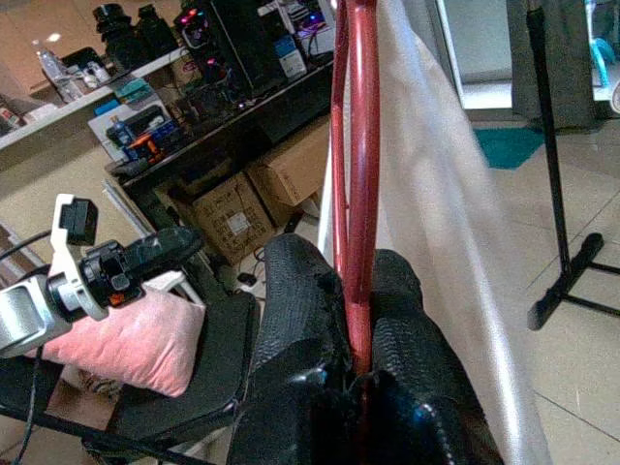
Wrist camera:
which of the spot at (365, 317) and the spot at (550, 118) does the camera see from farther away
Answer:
the spot at (550, 118)
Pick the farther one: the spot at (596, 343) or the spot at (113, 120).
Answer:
the spot at (113, 120)
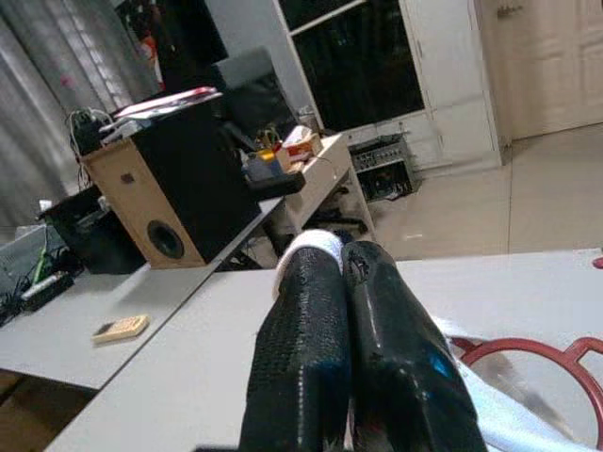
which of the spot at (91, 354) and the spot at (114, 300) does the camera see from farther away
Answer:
the spot at (114, 300)
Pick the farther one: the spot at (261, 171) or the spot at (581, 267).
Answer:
the spot at (261, 171)
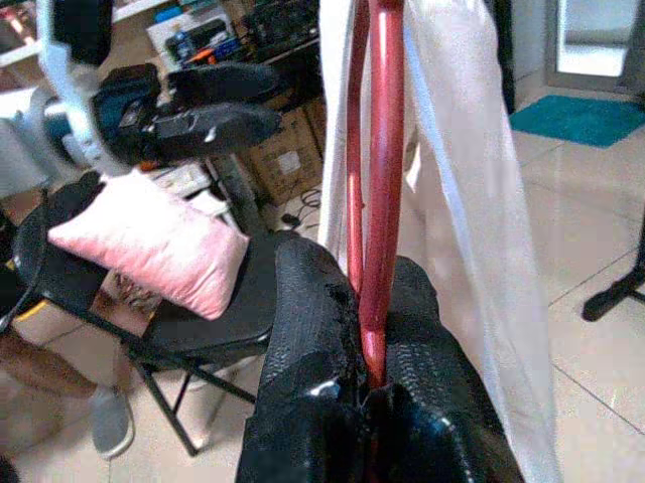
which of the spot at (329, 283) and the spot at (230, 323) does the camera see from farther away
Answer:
the spot at (230, 323)
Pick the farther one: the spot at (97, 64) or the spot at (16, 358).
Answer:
the spot at (16, 358)
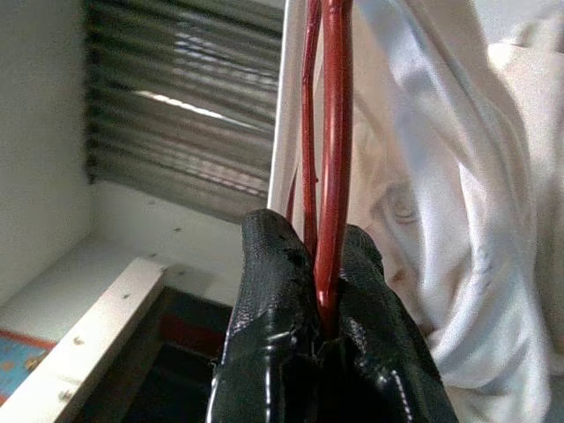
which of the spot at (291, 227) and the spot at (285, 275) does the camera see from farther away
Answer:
the spot at (291, 227)
